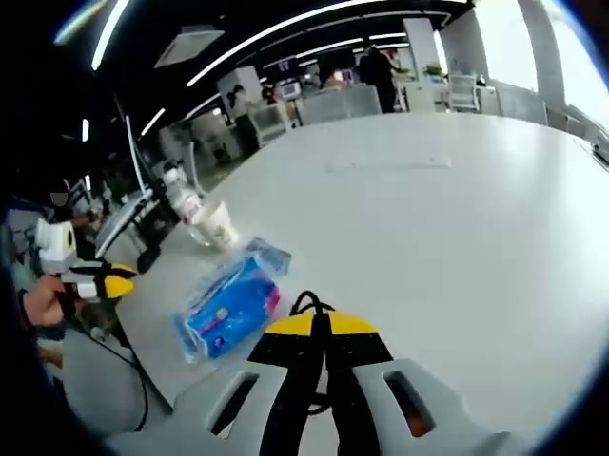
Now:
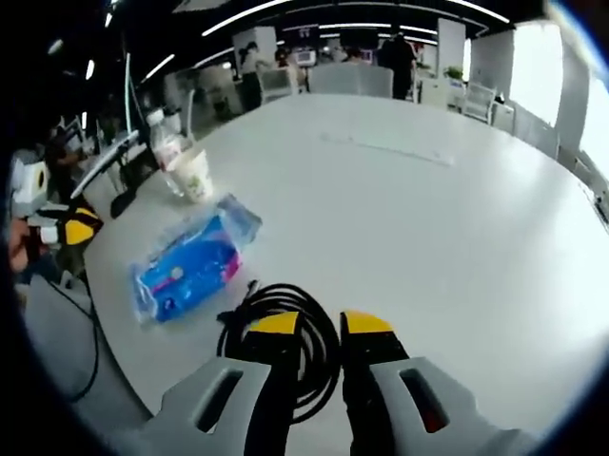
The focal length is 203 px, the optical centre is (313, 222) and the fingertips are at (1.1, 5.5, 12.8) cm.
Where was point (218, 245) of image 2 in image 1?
[257, 283]
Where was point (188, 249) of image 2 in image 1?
[230, 290]
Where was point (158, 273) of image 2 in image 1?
[205, 315]
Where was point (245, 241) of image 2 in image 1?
[280, 275]
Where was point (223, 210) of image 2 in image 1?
[254, 252]
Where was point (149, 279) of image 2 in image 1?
[197, 323]
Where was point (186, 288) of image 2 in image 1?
[233, 325]
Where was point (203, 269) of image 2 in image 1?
[246, 306]
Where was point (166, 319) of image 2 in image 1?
[219, 355]
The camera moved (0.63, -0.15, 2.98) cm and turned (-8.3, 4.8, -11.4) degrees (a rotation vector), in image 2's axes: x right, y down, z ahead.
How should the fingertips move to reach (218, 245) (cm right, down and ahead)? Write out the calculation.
In image 1: (257, 283)
Lens distortion: too large to triangulate
Depth by eye ≈ 20.7 cm
Right of the camera ≈ -10.6 cm
Down from the camera ≈ 2.6 cm
From the fingertips = (right, down, depth) - fingertips = (-10.6, 2.6, 20.7) - (1.1, 5.5, 12.8) = (-11.7, -2.9, 7.9) cm
Between the fingers? no
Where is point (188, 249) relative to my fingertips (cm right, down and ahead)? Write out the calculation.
In image 1: (230, 290)
Lens distortion: too large to triangulate
Depth by eye ≈ 19.9 cm
Right of the camera ≈ -14.3 cm
Down from the camera ≈ 3.1 cm
From the fingertips = (right, down, depth) - fingertips = (-14.3, 3.1, 19.9) - (1.1, 5.5, 12.8) = (-15.4, -2.4, 7.1) cm
Between the fingers? no
